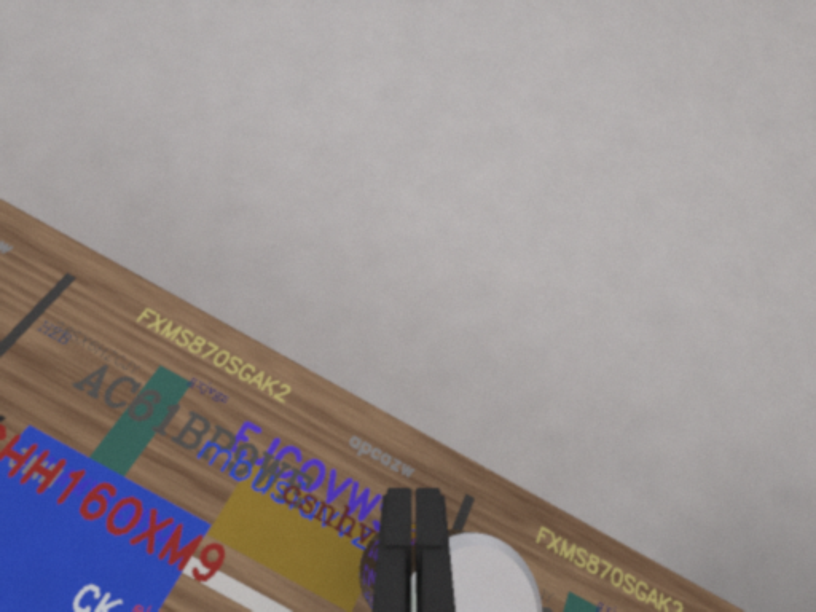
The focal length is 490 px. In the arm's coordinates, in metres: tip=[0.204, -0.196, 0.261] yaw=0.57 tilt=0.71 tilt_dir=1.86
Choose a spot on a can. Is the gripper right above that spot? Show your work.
Can: pixel (475, 574)
Spot straight below the gripper: (334, 511)
Error right in the picture ~ 0.041 m
Error up in the picture ~ -0.021 m
Picture right, in the arm's axes = (cos(yaw), sin(yaw)) = (cos(0.57), sin(0.57)) = (0.842, 0.540)
Picture up, in the arm's axes = (-sin(yaw), cos(yaw)) = (-0.540, 0.842)
Move = error right * picture right + error up * picture up = 0.041 * (0.842, 0.540) + (-0.021) * (-0.540, 0.842) = (0.046, 0.004) m
Goal = tip + move = (0.204, -0.196) + (0.046, 0.004) = (0.250, -0.192) m
Distance to move = sqrt(0.046**2 + 0.004**2) = 0.046 m
Lined up (within 0.02 m)? 0.046 >= 0.02, so no
